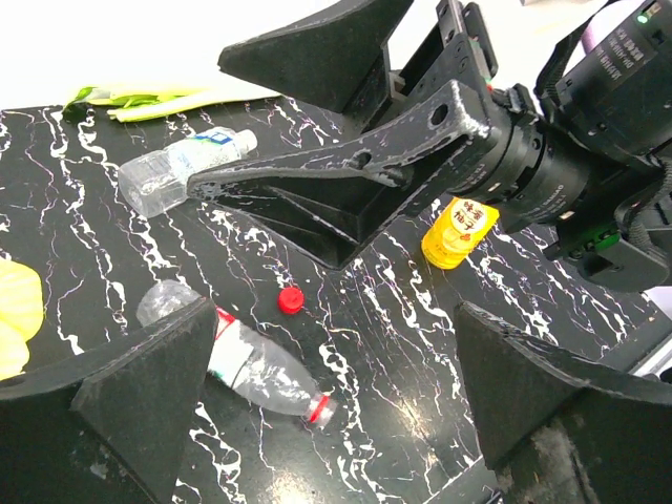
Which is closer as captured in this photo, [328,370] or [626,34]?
[626,34]

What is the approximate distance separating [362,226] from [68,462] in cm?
14.0

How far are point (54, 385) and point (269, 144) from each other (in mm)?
646

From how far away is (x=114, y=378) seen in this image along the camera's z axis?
81mm

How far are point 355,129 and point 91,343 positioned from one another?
1.230ft

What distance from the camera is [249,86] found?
0.705 metres

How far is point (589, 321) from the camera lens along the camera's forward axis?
2.121ft

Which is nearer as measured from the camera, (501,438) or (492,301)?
(501,438)

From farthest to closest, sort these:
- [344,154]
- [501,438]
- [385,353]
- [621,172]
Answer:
[385,353]
[621,172]
[344,154]
[501,438]

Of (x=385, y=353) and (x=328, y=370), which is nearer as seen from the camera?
(x=328, y=370)

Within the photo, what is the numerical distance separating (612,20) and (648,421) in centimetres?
20.5

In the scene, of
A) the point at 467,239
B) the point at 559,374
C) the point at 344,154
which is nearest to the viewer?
the point at 559,374

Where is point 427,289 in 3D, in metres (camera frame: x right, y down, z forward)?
(0.131, 0.048, 0.595)

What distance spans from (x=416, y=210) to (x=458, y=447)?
410mm

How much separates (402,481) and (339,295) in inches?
9.06

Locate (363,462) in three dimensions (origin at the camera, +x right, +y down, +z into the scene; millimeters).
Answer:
(28, 223, 438)

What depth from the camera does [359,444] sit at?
44.8 centimetres

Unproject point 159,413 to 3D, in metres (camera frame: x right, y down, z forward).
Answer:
(-0.044, 0.039, 0.101)

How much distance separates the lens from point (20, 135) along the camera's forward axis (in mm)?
555

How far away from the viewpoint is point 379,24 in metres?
0.211

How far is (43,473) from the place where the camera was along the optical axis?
6.4 cm

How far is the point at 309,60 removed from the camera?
0.746 feet

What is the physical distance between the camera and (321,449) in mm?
434
